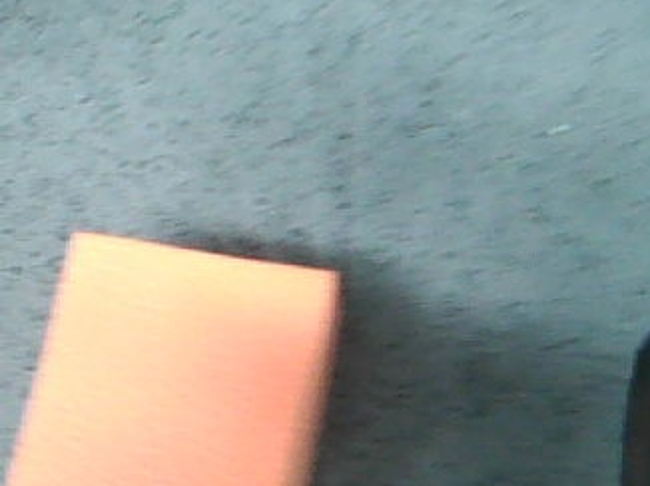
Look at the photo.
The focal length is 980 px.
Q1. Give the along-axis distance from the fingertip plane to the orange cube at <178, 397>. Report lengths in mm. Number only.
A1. 78

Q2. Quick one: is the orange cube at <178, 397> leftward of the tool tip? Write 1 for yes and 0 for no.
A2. 1

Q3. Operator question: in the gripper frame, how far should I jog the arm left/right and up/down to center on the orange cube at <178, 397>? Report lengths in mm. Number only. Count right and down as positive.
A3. -25, 47

